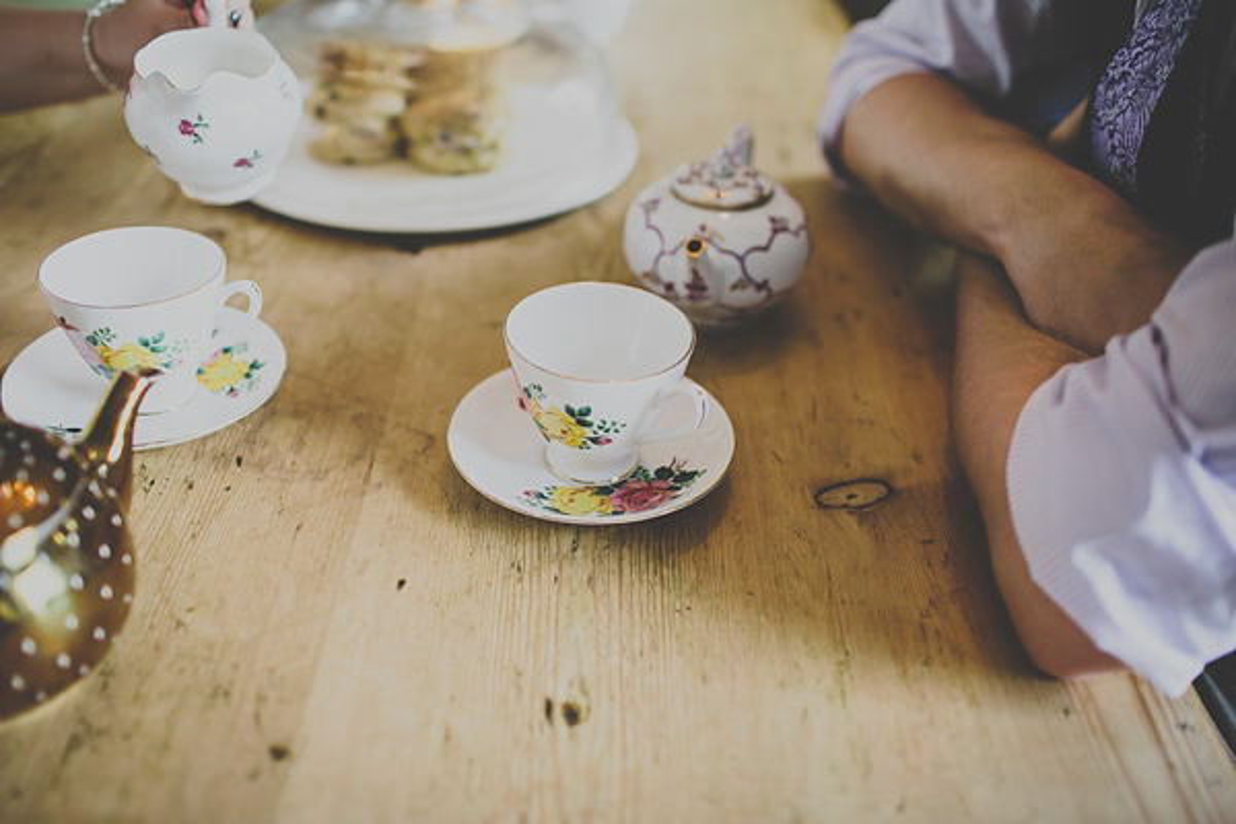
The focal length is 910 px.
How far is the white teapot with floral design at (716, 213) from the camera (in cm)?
71.7
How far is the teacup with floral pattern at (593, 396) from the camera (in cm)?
58.7
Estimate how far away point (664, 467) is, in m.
0.588
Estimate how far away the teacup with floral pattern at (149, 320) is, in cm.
60.5
